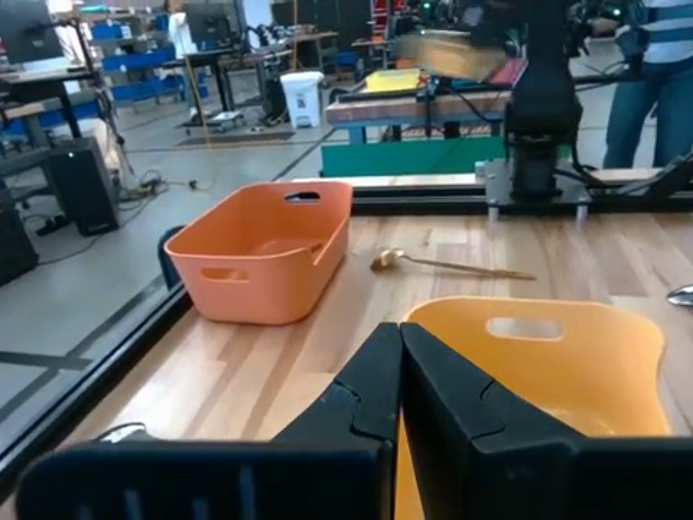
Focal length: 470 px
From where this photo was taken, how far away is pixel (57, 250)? Roughly 3.09 metres.
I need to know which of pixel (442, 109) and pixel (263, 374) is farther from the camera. Pixel (442, 109).
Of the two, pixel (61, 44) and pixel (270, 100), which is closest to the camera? Pixel (61, 44).
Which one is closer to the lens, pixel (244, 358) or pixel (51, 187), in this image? Pixel (244, 358).
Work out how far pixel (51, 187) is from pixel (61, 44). Roughly 1.28 metres.
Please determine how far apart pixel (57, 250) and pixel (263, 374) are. Roughly 3.27 metres.
